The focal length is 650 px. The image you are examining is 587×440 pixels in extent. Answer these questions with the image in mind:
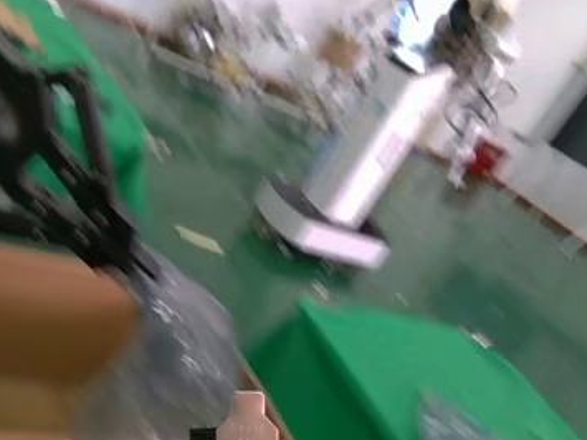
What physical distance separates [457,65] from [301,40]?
106.12 inches

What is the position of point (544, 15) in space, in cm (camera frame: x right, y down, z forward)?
(247.4, -201.5, 702.1)

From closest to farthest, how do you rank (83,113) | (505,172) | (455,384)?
(83,113)
(455,384)
(505,172)

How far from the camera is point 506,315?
14.666 feet

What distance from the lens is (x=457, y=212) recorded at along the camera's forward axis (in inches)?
252.71

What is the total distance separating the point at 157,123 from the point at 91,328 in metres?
3.788

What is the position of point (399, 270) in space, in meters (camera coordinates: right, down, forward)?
(0.657, 0.325, 4.198)

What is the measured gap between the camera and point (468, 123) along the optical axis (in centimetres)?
337.8

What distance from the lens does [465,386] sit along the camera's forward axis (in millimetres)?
1353

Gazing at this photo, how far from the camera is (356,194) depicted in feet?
11.167

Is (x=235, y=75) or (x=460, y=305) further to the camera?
(x=235, y=75)

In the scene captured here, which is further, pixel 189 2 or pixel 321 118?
pixel 321 118

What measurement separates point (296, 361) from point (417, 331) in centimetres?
34.9

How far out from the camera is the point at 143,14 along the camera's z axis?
5350 millimetres

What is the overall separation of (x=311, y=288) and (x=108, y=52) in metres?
2.957

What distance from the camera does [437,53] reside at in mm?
3417

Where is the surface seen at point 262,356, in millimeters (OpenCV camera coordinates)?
(-66, 284, 1335)

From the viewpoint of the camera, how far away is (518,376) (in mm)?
1551

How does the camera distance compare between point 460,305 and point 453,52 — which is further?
point 460,305

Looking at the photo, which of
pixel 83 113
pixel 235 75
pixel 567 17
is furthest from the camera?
pixel 567 17

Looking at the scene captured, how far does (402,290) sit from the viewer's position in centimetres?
390.7

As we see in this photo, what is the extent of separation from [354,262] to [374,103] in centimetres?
84.0

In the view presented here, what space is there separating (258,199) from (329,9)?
10.076 feet
